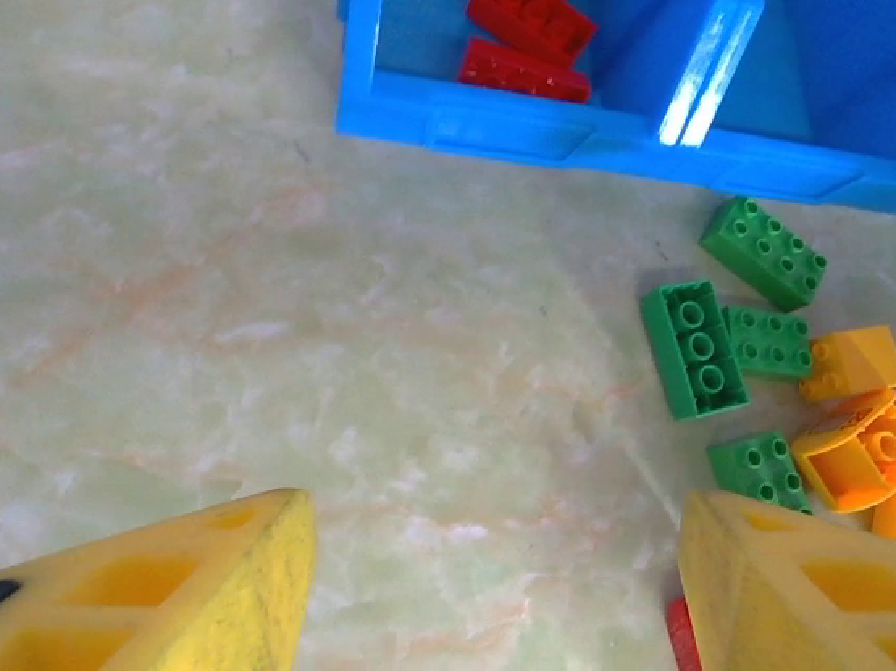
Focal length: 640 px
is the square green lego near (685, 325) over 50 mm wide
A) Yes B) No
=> B)
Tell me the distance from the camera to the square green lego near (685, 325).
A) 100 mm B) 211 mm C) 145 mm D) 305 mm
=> D)
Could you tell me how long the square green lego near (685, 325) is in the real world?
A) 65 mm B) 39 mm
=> A)
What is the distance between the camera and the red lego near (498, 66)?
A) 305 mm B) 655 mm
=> A)
